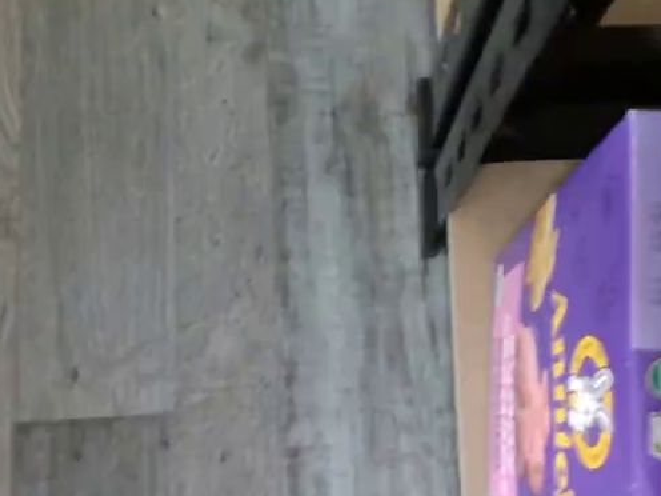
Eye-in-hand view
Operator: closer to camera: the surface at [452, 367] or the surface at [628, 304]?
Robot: the surface at [628, 304]
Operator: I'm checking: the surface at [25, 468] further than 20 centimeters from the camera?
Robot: yes
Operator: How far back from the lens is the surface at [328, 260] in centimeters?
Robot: roughly 46.2 centimeters
